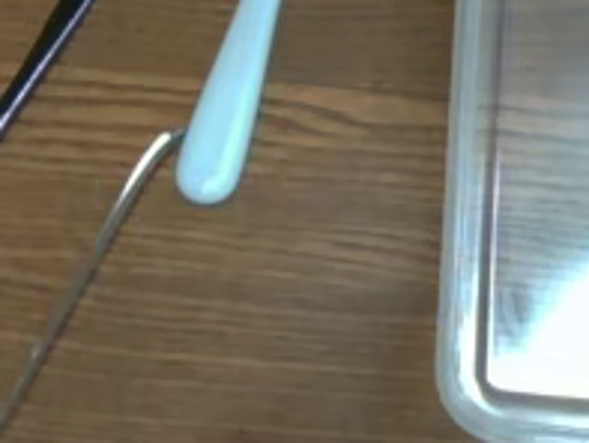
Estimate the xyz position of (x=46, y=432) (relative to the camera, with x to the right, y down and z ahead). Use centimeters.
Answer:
(-7.9, 7.0, 34.8)

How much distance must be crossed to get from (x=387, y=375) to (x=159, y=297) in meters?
0.082

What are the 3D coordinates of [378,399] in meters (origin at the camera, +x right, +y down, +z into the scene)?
(0.029, 0.060, 0.330)

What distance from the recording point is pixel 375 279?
33.8cm

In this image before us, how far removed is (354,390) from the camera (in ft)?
1.090

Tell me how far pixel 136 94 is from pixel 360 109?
7.9 cm

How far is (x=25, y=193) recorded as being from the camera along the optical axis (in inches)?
14.38

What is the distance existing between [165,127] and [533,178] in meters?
0.130

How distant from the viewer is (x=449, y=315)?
237mm

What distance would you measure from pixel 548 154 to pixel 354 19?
0.086 metres

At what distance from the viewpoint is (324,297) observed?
1.116ft

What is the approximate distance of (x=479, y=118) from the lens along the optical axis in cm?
34.3

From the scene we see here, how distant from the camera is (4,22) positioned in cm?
37.9

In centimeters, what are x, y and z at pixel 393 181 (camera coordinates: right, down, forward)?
(3.5, -1.4, 34.4)

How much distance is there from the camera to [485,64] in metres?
0.346

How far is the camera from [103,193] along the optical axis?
361mm
